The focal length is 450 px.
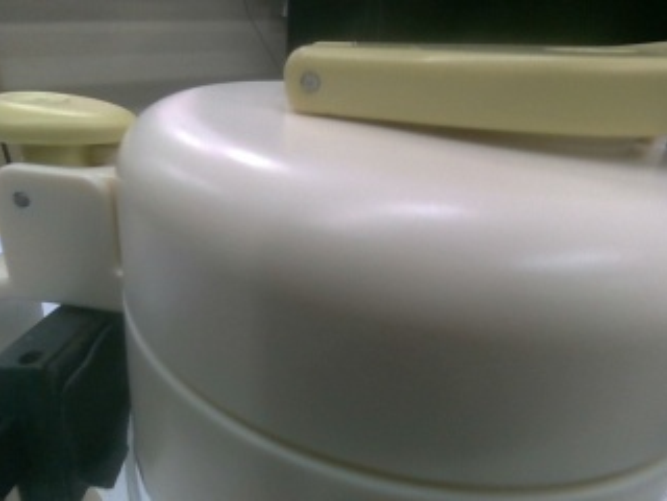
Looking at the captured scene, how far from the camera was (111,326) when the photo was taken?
0.07m

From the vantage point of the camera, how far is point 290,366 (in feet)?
0.15

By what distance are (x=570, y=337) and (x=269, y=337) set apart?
0.03 metres

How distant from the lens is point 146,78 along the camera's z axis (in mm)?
1289

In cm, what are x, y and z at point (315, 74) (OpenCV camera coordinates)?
(-0.2, -2.4, 6.1)

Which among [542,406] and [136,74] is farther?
[136,74]

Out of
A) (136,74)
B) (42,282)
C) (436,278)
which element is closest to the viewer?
(436,278)

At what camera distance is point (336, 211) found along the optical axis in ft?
0.14

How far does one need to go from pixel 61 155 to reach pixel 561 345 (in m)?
0.07

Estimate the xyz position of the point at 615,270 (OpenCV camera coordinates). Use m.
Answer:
(0.026, 0.002, 0.042)

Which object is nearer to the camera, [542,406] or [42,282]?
[542,406]

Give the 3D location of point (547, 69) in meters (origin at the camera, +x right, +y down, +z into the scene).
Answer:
(0.023, -0.019, 0.049)

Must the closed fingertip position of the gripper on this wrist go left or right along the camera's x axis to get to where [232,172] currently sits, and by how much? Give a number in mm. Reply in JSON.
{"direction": "left", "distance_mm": 17}

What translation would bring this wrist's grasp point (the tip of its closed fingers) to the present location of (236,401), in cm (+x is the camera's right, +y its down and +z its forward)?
(-1.8, 1.0, -6.2)

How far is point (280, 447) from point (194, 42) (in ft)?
4.84

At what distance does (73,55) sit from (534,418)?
141.0 centimetres

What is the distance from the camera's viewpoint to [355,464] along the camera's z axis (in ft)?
0.16

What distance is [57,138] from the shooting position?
2.62 inches

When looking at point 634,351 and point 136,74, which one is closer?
point 634,351

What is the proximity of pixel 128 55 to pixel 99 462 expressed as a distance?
4.597 ft

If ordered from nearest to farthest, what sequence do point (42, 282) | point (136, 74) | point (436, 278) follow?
point (436, 278)
point (42, 282)
point (136, 74)

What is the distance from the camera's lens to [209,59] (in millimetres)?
1373

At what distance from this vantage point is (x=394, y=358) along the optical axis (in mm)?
43

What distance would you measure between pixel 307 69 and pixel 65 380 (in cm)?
5.3

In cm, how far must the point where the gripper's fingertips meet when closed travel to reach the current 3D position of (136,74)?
138.3

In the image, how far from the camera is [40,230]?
0.226 feet

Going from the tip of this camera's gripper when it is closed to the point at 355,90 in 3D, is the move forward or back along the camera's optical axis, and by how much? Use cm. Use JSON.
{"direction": "back", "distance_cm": 5.4}
